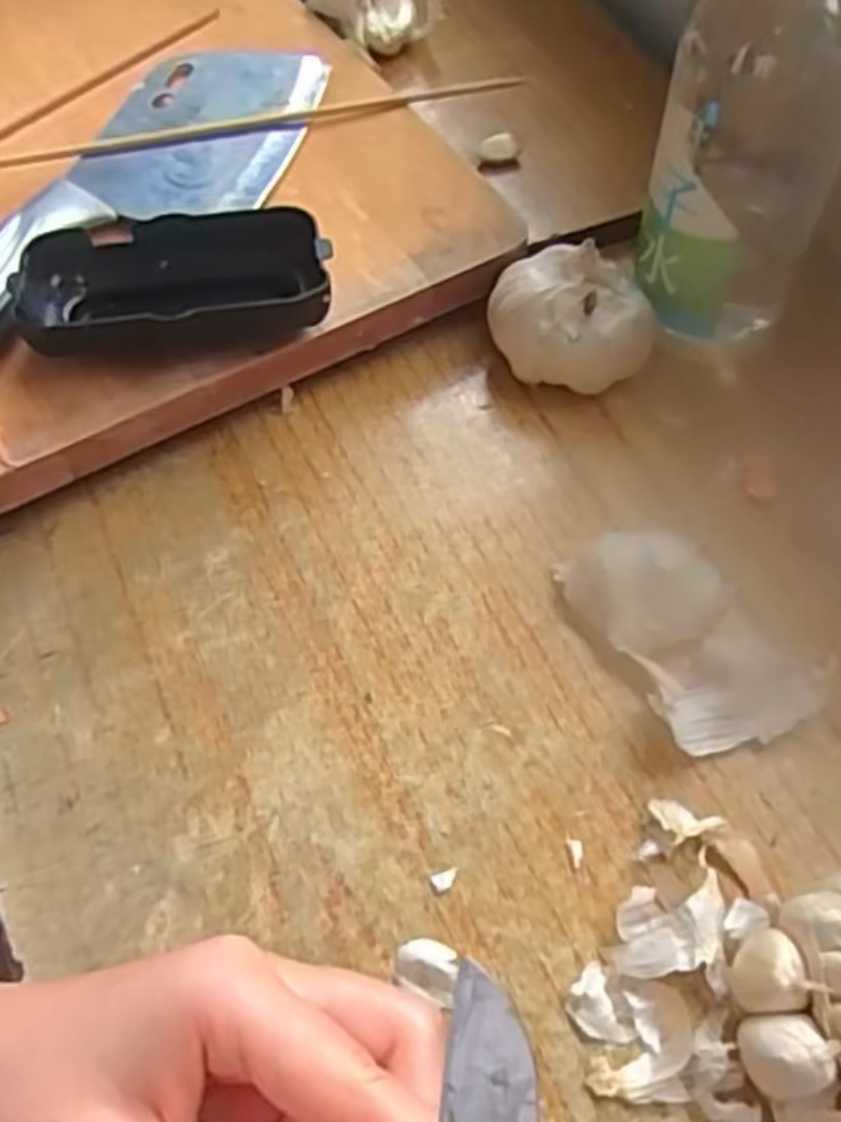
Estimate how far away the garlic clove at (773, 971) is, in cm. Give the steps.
Edge pixels: (768, 927), (768, 1014)
True span ≈ 2.2 cm
Apparent span = 1014 - 927 = 87 px
Focal length ≈ 940 px
Depth = focal length × true span / apparent span = 940 × 2.2 / 87 = 23.8 cm
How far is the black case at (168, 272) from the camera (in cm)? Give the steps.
Edge pixels: (10, 298), (329, 274)
True span ≈ 11.1 cm
Apparent span = √((329 - 10)² + (298 - 274)²) = 320 px
Depth = focal length × true span / apparent span = 940 × 11.1 / 320 = 32.6 cm
